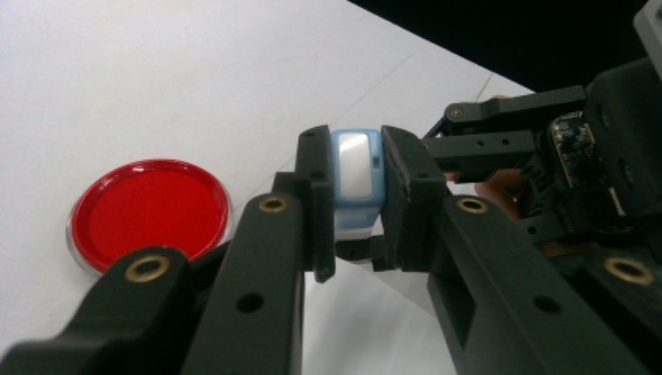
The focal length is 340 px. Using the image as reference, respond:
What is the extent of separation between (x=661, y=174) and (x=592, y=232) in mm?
30

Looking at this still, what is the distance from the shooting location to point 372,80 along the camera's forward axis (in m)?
0.346

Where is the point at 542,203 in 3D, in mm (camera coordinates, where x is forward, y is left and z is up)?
(140, -88, -7)

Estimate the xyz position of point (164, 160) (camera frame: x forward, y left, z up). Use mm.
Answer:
(202, 99, 17)

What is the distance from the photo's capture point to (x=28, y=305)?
6.00 inches

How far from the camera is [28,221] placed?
0.576 feet

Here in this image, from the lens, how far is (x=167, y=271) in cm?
6.0

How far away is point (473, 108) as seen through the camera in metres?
0.148

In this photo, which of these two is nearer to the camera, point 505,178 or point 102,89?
point 505,178

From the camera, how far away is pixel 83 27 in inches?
11.31

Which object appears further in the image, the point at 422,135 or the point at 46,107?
the point at 422,135

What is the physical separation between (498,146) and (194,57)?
0.875 feet

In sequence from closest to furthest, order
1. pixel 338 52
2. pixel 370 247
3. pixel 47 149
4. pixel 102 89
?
pixel 370 247 → pixel 47 149 → pixel 102 89 → pixel 338 52

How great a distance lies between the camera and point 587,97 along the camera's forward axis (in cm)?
11.5

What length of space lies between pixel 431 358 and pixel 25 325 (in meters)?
0.193

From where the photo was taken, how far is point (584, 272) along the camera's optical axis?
0.206ft

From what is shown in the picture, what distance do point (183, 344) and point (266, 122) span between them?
0.222 metres
